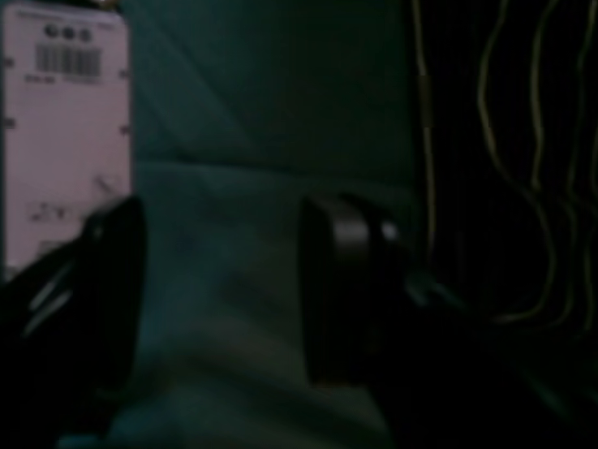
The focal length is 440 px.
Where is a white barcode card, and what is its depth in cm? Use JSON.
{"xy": [64, 104], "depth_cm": 16.6}
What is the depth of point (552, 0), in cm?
26.5
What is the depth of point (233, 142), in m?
0.204
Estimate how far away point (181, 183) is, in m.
0.195
